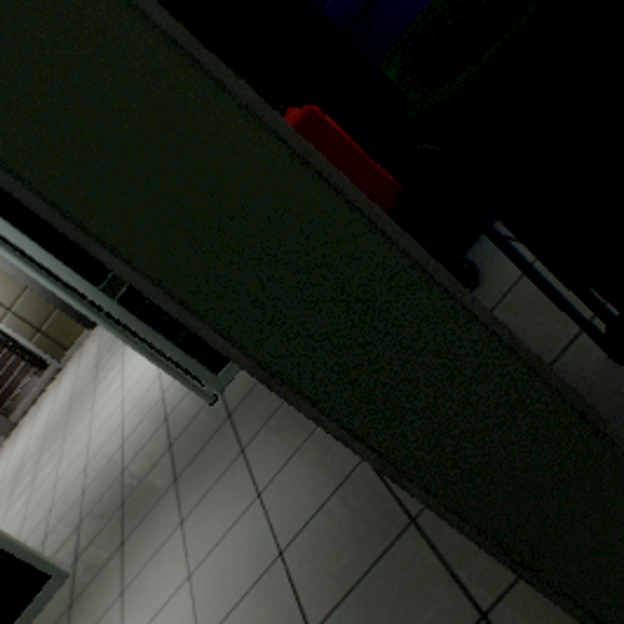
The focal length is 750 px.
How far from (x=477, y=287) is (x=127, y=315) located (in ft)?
7.23

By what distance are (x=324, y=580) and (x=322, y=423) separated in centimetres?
174

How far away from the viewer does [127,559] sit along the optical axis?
403 centimetres

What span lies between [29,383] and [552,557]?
12958 mm

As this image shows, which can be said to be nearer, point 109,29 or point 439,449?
point 109,29

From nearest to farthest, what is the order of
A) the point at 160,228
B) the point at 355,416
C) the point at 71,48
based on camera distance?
the point at 71,48
the point at 160,228
the point at 355,416

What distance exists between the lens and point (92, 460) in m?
6.09

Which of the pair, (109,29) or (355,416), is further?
(355,416)

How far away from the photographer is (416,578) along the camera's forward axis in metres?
2.14

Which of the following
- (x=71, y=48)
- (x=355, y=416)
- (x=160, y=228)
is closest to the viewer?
(x=71, y=48)

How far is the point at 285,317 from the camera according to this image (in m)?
0.83

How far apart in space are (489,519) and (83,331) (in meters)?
10.8

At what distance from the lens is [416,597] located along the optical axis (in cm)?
209

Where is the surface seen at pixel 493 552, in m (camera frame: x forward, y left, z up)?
(1.03, -0.25, -0.34)

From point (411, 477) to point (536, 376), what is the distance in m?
0.19

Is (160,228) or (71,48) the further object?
(160,228)

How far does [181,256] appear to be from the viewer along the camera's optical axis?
785mm

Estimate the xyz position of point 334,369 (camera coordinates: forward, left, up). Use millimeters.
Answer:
(853, -24, -69)

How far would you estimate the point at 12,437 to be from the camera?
1084 centimetres

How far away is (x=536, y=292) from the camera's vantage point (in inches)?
104

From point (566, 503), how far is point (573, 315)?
0.92 meters

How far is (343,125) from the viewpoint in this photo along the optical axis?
1.15 meters

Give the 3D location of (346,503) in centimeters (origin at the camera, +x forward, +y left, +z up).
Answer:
(269, -12, -71)
